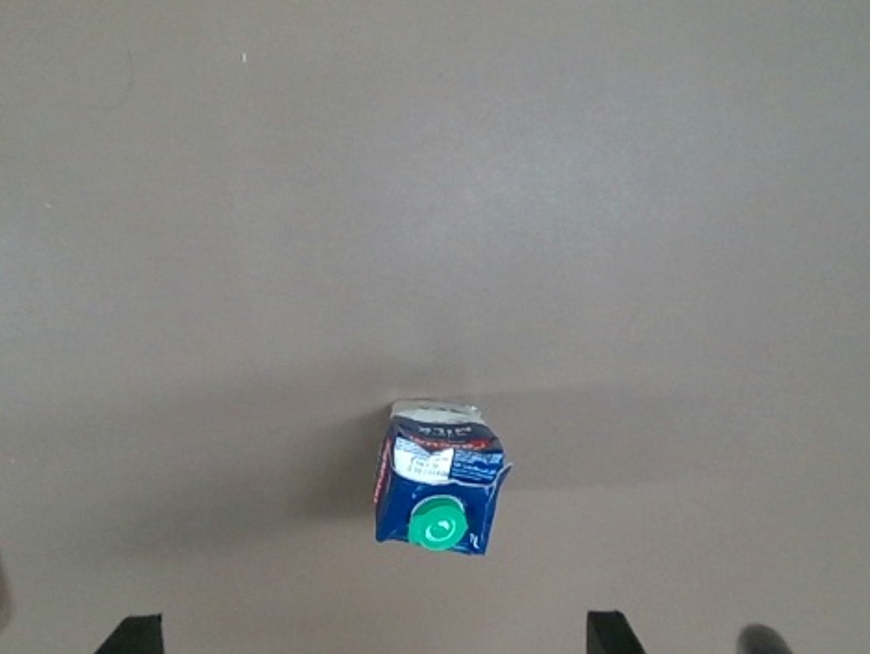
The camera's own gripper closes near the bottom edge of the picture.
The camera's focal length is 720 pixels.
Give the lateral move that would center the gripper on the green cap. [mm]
right: 22 mm
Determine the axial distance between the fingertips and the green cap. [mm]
244 mm
